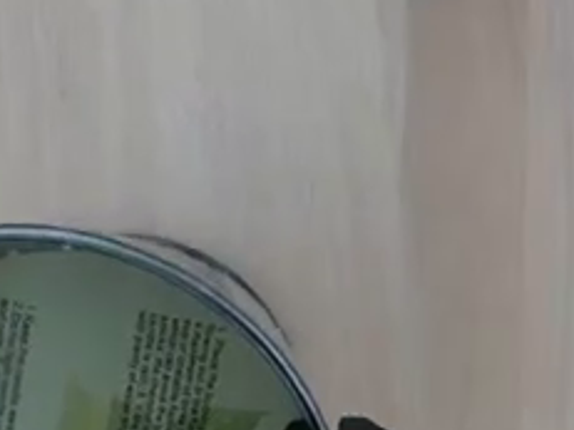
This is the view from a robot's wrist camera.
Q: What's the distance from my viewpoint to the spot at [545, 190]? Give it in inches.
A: approx. 12.7 inches
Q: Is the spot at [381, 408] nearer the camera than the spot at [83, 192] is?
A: no
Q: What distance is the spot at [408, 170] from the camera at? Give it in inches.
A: approx. 12.7 inches
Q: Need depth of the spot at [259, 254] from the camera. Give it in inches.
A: approx. 6.8 inches
